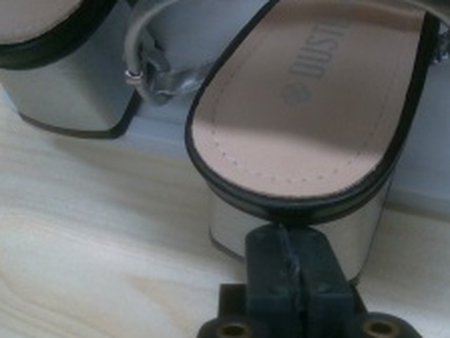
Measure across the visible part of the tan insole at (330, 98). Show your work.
Physical span ≈ 4.4 cm
Endpoints: (222, 68), (399, 118)
Apparent span = √((399 − 222)² + (118 − 68)²) = 184 px
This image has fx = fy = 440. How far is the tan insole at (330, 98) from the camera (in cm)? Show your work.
Depth = focal length × physical span ÷ apparent span = 440 × 4.4 ÷ 184 = 10.5 cm
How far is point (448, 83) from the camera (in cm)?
16.0
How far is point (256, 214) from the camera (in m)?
0.09
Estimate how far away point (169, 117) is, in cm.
17.8
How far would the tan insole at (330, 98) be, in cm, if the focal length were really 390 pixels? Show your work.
Depth = focal length × physical span ÷ apparent span = 390 × 4.4 ÷ 184 = 9.3 cm
